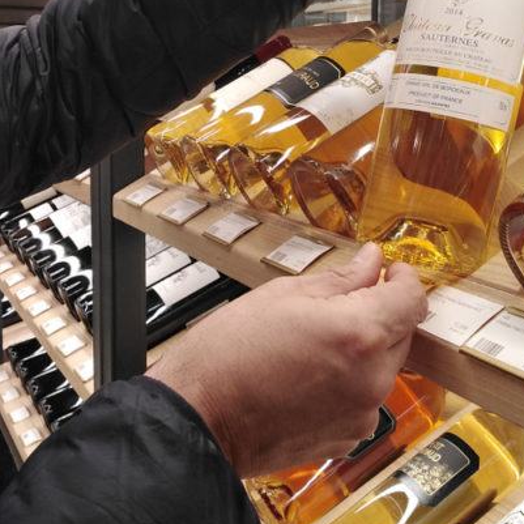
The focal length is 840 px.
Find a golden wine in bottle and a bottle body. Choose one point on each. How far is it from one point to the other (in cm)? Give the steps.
Golden wine in bottle: pixel (356, 143), depth: about 57.9 cm
Bottle body: pixel (354, 468), depth: about 65.1 cm
Difference in the image plane: about 25.1 cm
Depth difference = 65.1 - 57.9 = 7.2 cm
Total distance = sqrt(difference in the image plane^2 + depth difference^2) = sqrt(25.1^2 + 7.2^2) = 26.1 cm
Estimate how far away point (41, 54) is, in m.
0.791
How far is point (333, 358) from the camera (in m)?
0.441
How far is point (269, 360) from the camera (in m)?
0.448
